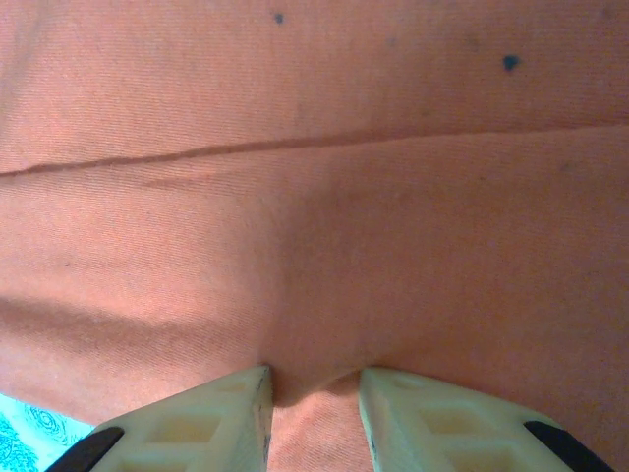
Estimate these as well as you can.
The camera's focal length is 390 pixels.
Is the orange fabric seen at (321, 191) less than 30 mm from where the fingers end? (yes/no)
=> No.
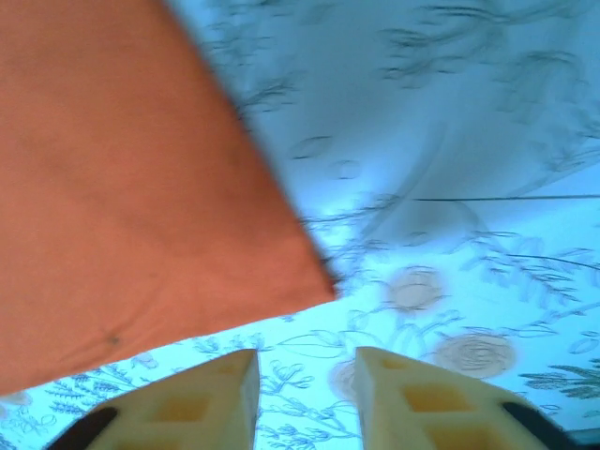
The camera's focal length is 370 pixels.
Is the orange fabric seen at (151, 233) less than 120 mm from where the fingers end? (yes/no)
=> Yes.
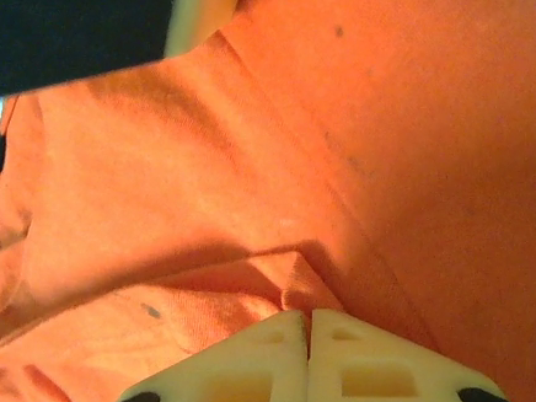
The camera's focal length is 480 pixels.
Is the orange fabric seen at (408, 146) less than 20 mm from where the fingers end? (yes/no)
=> No.
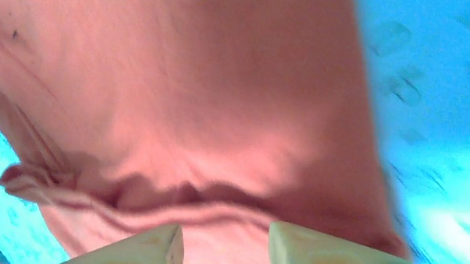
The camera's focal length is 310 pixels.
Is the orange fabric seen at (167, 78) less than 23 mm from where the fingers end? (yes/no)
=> No.
